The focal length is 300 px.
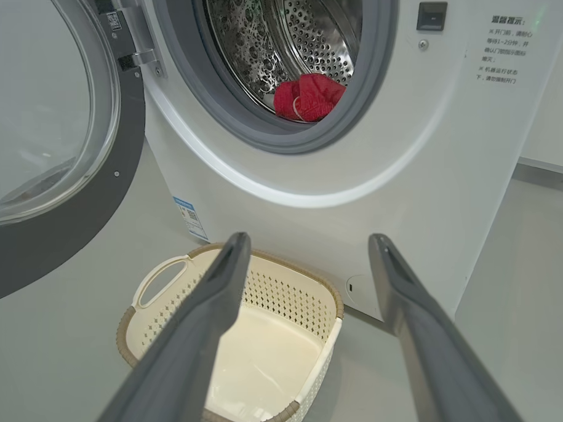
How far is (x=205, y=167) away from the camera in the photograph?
515mm

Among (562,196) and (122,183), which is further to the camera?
(562,196)

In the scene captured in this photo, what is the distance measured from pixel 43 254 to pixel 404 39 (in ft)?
1.511

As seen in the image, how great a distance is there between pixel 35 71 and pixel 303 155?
1.093 ft

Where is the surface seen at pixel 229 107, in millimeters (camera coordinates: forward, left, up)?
(454, 77, 154)

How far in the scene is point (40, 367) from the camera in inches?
20.44

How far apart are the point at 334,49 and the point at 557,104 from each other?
0.510m

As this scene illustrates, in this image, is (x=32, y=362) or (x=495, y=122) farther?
(x=32, y=362)

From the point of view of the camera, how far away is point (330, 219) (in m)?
0.409

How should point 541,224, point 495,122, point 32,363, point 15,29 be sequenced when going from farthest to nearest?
point 541,224 > point 32,363 > point 15,29 > point 495,122

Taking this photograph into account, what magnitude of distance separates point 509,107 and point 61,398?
69.6 centimetres

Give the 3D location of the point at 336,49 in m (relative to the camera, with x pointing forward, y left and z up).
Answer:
(0.605, -0.113, 0.327)

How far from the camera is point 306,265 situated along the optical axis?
0.510 m

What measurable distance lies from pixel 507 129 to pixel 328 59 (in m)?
0.482

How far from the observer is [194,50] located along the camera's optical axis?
0.439 metres

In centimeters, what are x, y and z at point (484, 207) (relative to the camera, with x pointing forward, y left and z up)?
(27.9, -19.6, 0.4)

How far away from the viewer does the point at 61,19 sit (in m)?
0.354

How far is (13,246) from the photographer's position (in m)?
0.344

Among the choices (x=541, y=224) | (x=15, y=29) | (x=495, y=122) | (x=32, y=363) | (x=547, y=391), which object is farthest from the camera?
(x=541, y=224)

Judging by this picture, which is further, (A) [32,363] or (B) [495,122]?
(A) [32,363]

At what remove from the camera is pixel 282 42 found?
2.124 ft

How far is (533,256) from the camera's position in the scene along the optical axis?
58.2 cm

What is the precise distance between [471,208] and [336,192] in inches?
6.24
